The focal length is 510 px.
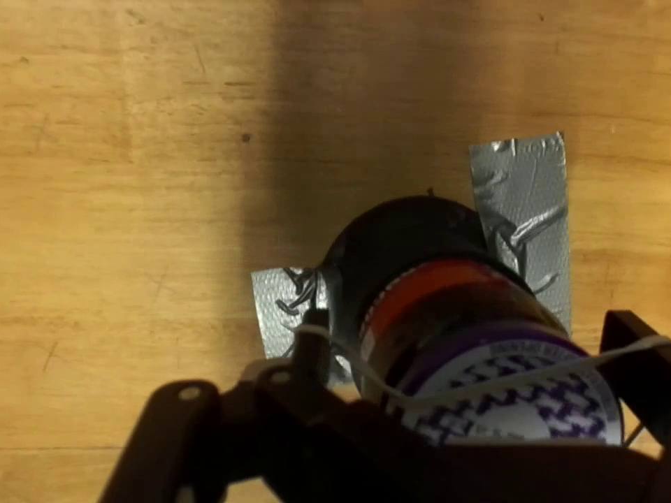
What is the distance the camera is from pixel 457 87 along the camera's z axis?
0.240m

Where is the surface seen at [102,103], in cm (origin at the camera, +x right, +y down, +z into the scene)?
(-10.5, -6.7, 24.1)

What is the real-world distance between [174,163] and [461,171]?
0.138 meters

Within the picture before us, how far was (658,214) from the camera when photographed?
0.843 ft

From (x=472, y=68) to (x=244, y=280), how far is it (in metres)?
0.151

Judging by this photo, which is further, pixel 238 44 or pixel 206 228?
pixel 206 228

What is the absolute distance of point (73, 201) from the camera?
0.825 feet

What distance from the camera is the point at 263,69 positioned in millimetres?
237

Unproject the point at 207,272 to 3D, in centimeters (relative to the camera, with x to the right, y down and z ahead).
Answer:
(-6.3, 1.1, 26.1)

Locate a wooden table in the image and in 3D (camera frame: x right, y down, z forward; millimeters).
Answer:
(95,210), at (-114, -19, 252)

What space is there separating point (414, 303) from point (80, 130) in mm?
179

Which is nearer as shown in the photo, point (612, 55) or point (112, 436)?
point (612, 55)

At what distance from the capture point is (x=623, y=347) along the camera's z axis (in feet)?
0.459

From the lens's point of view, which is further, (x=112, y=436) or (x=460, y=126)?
(x=112, y=436)

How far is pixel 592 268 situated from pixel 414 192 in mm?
105

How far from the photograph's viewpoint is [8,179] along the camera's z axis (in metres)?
0.248

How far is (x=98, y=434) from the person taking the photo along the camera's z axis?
28.0 cm

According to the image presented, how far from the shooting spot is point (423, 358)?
0.136m
